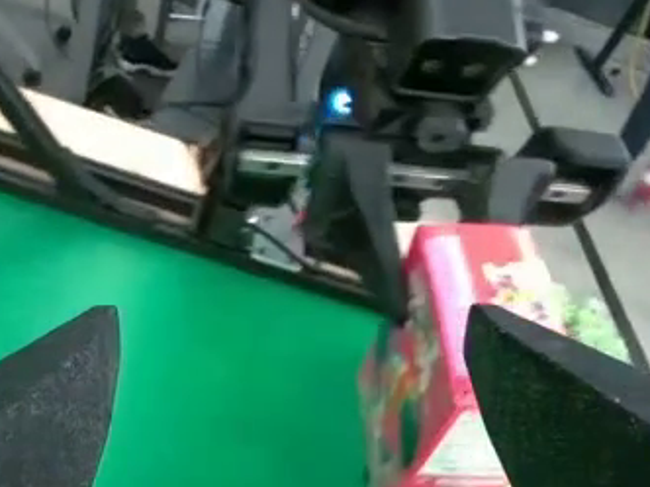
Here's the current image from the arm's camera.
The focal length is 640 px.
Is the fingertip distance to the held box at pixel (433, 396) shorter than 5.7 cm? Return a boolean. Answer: False
